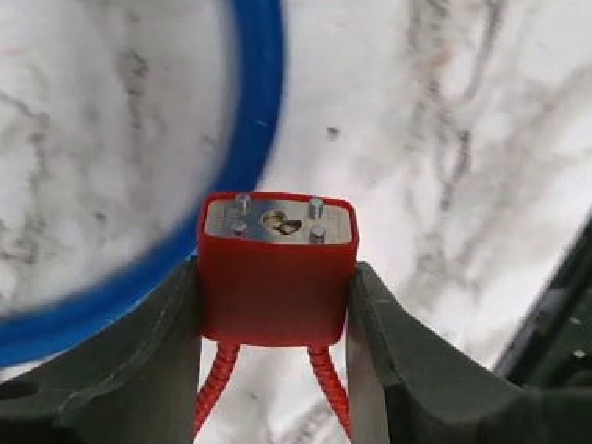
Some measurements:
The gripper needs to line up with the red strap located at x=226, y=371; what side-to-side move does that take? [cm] 1.2 cm to the left
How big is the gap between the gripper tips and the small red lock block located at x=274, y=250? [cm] roughly 2.8 cm
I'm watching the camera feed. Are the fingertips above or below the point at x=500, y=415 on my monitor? above
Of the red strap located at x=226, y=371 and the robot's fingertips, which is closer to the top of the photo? the robot's fingertips
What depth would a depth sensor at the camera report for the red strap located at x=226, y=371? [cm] roughly 14.0 cm
